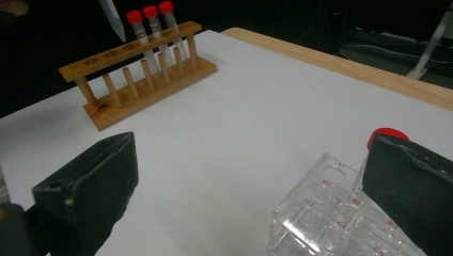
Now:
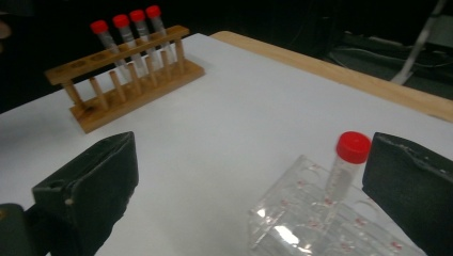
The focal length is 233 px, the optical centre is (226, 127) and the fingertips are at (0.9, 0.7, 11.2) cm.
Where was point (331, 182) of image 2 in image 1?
[359, 181]
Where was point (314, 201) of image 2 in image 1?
[340, 201]
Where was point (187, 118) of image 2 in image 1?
[200, 116]
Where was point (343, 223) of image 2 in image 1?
[371, 225]
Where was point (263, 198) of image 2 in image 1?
[287, 198]
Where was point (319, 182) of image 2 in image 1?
[345, 182]
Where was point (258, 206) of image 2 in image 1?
[282, 206]
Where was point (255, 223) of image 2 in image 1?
[279, 224]
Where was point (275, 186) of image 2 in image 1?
[298, 185]
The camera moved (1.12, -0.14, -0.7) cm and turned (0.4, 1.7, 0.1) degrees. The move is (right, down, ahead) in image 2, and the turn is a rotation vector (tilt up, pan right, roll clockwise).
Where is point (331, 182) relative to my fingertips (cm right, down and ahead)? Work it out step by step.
Same point in image 1: (359, 181)
Lens distortion: small
With the camera's turn undone = (359, 181) rotated by (-0.4, -1.7, -0.1) degrees = (350, 182)
Disparity in x = 350 - 331 = 19 px
Pixels from centre = 350 - 226 = 124 px
Depth = (focal length * move right - pixels from centre * move ahead) / disparity = (233 * 1.12 - 124 * (-0.7)) / 19 = (260.96 - (-86.8)) / 19 = 347.76 / 19 = 18.3 cm
Right of the camera = (x - centre x) * depth / focal length = (331 - 226) * 18.3 / 233 = 8.2 cm
Down from the camera = (y - centre y) * depth / focal length = (182 - 127) * 18.3 / 233 = 4.3 cm
From the fingertips = (right, down, depth) - fingertips = (8.2, 4.3, 18.3) - (0.9, 0.7, 11.2) = (7.3, 3.6, 7.1) cm
Between the fingers? no
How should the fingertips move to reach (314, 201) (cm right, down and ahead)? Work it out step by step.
Same point in image 1: (340, 201)
Lens distortion: small
With the camera's turn undone = (340, 201) rotated by (-0.4, -1.7, -0.1) degrees = (332, 202)
Disparity in x = 332 - 314 = 18 px
Pixels from centre = 332 - 226 = 106 px
Depth = (focal length * move right - pixels from centre * move ahead) / disparity = (233 * 1.12 - 106 * (-0.7)) / 18 = (260.96 - (-74.2)) / 18 = 335.16 / 18 = 18.6 cm
Right of the camera = (x - centre x) * depth / focal length = (314 - 226) * 18.6 / 233 = 7.0 cm
Down from the camera = (y - centre y) * depth / focal length = (201 - 127) * 18.6 / 233 = 5.9 cm
From the fingertips = (right, down, depth) - fingertips = (7.0, 5.9, 18.6) - (0.9, 0.7, 11.2) = (6.1, 5.2, 7.4) cm
Between the fingers? no
